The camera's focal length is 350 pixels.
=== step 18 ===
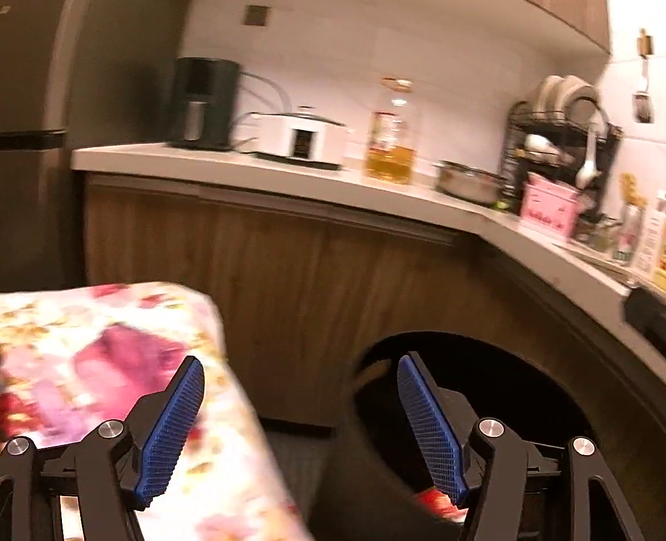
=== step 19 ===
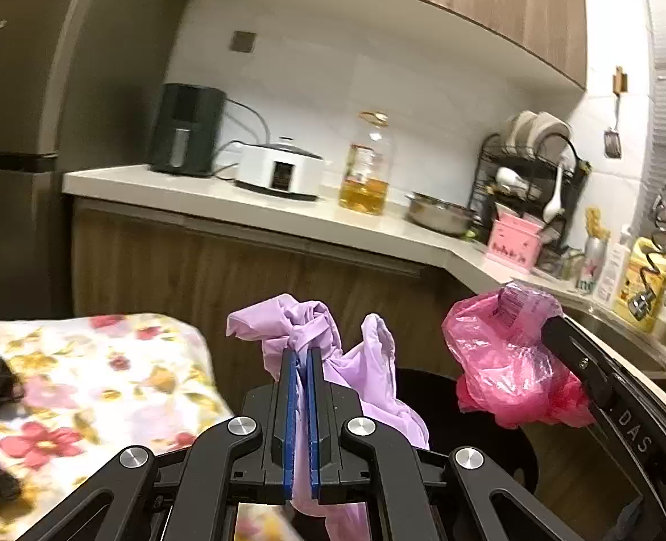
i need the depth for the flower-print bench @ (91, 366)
Around 0.344 meters
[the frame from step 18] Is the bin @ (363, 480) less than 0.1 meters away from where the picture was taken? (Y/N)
N
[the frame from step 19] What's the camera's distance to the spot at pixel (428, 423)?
Around 0.402 meters
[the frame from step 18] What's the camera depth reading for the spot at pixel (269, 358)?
Around 0.882 meters
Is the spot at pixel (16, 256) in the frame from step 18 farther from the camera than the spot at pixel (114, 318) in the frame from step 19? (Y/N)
Y
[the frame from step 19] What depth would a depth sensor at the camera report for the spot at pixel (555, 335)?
Around 0.163 meters
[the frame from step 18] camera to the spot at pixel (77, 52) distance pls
Around 0.521 meters
